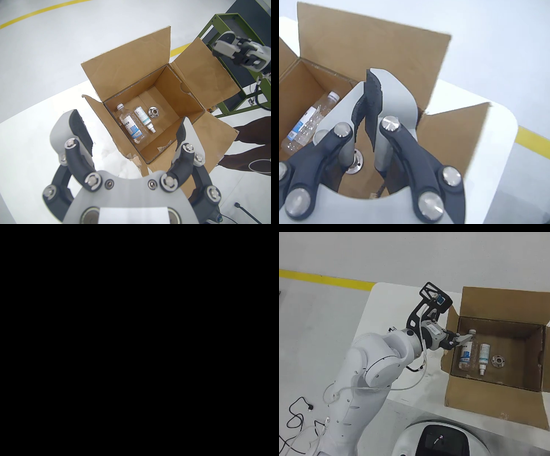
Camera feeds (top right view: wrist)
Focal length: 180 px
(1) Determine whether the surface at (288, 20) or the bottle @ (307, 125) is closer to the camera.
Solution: The bottle @ (307, 125)
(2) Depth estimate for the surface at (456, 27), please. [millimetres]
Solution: 1399 mm
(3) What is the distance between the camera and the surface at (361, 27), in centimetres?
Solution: 26.4 cm
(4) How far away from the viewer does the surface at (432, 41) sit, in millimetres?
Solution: 242 mm
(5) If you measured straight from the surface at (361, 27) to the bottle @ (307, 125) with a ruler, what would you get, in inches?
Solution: 10.4 in
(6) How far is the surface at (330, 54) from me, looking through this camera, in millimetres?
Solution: 310 mm
